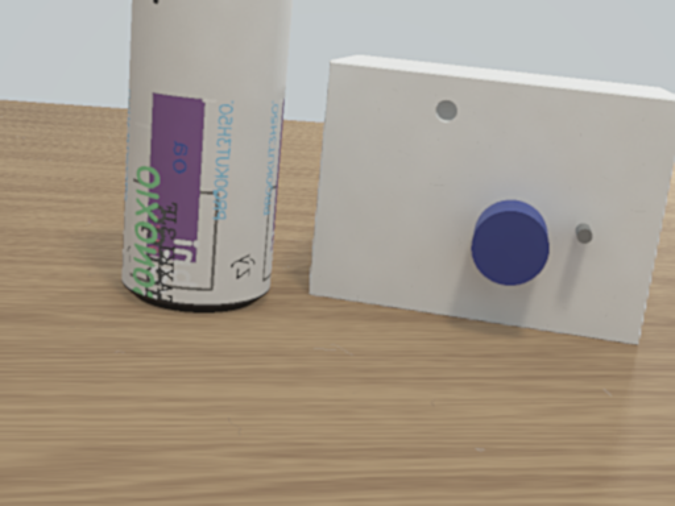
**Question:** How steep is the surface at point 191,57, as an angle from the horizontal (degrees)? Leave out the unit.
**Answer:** 90

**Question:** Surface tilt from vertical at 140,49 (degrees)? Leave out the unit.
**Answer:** 0

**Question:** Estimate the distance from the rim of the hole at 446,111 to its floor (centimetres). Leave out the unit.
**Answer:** 0.6

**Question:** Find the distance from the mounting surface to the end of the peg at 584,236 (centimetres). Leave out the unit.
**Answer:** 0.9

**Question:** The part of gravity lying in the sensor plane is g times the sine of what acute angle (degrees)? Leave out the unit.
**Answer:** 75

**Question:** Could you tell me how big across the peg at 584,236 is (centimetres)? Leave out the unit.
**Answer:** 0.5

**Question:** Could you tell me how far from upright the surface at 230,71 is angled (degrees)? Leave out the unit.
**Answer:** 0

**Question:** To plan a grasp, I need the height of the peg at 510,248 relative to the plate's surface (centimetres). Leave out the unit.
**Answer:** 2.0

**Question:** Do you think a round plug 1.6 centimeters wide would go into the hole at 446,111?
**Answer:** No

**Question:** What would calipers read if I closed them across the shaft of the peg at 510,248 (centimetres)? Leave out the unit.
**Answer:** 2.6

